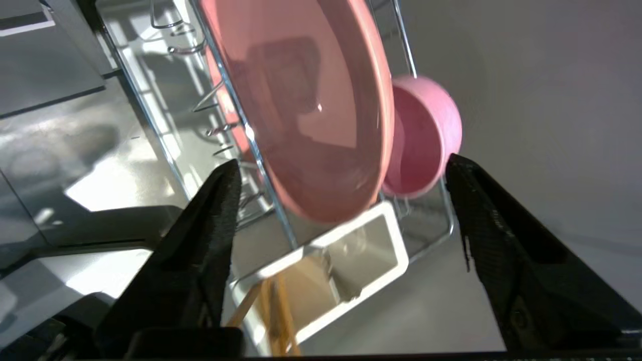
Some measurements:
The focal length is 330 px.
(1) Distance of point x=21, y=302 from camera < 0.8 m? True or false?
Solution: true
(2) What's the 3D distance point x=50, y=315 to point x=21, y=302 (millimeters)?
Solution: 46 mm
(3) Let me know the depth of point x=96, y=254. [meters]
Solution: 0.524 m
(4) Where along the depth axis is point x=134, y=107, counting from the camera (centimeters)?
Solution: 72.7 cm
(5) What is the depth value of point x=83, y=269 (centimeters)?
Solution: 52.0 cm
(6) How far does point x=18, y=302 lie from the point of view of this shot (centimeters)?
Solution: 50.4 cm
